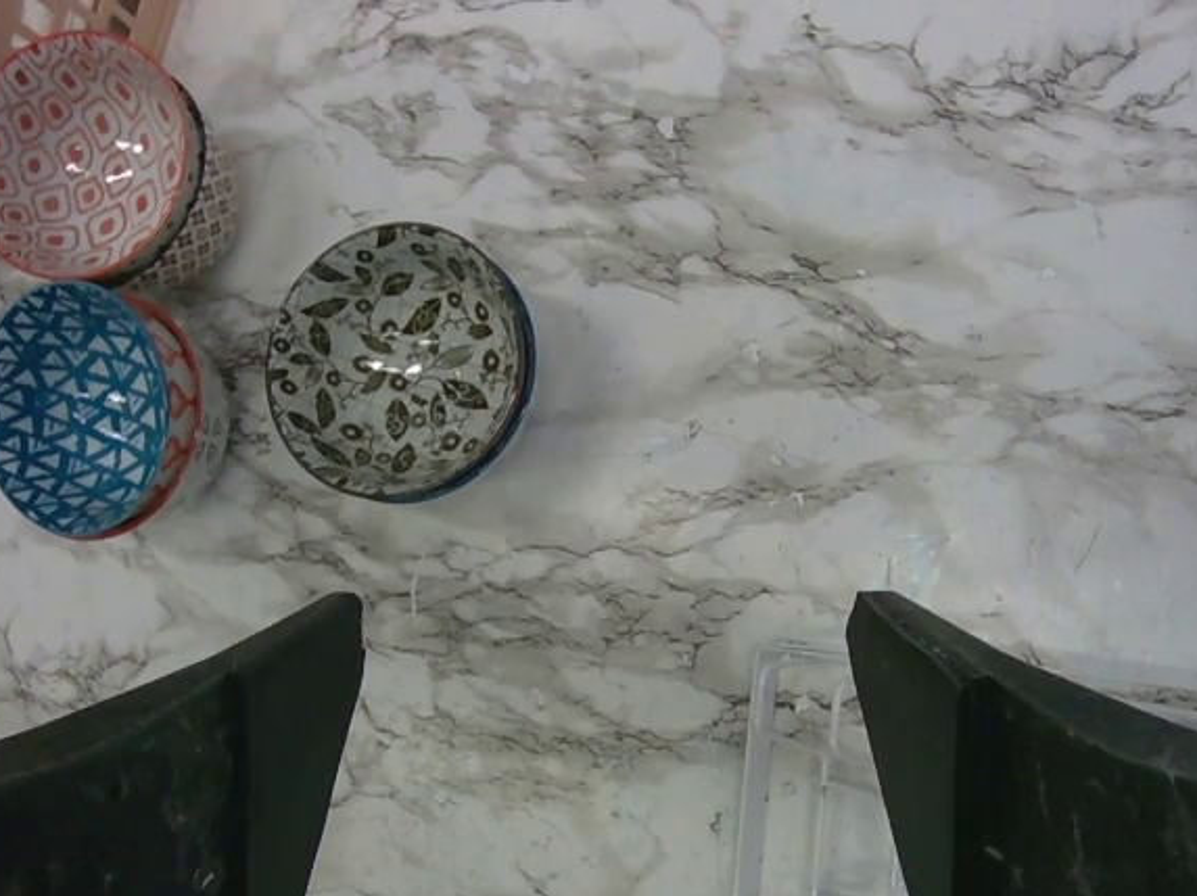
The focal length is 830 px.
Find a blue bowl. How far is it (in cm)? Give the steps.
Location: (76, 395)
Opposite edges: (74, 283), (74, 535)
Span in the image = 535 − 283 = 252 px
Physical span ≈ 11.6 cm
Distance from the camera = focal length × physical span / span in the image = 830 × 11.6 / 252 = 38.2 cm
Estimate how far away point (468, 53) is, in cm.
43.0
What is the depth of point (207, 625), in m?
0.429
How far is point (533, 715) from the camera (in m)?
0.386
